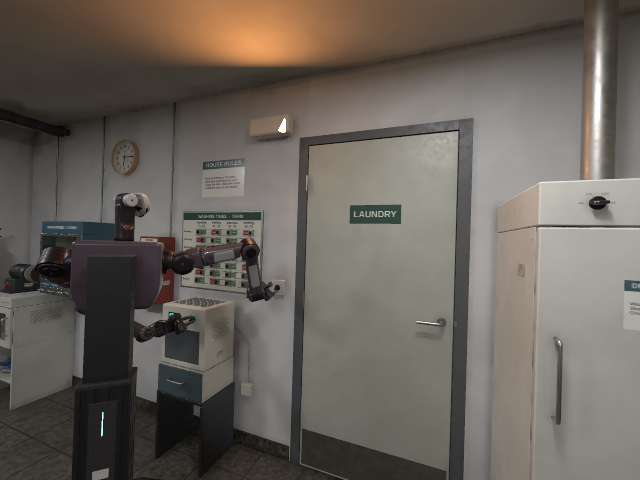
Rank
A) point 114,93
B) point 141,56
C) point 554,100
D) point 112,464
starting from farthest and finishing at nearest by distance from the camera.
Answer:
point 114,93, point 141,56, point 554,100, point 112,464

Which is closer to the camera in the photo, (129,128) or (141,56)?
(141,56)

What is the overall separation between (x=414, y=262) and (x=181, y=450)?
77.64 inches

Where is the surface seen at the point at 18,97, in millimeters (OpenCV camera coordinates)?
(-2392, -1131, 2247)

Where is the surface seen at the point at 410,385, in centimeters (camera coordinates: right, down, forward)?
(50.1, 80.6, 156.8)

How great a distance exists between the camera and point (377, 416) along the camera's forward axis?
163.1 centimetres

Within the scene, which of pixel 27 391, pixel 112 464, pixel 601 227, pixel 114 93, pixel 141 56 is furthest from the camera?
pixel 27 391

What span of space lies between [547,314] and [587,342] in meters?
0.120

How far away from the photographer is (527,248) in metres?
0.975

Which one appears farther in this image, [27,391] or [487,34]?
[27,391]

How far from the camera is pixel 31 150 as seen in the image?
2.959 meters

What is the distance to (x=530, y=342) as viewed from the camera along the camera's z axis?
3.020 feet

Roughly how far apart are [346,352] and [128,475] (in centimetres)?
110.3

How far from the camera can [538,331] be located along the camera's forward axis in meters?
0.877

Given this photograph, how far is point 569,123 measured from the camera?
4.385 ft

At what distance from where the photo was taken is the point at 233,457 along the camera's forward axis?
1.855 meters

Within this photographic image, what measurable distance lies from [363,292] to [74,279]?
4.362ft

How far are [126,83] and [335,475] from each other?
292.9 centimetres

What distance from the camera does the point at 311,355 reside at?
1.786 metres

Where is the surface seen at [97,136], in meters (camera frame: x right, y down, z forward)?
(-2.043, -0.950, 2.600)

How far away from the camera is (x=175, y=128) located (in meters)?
2.249

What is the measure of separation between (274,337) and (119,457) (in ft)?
3.247
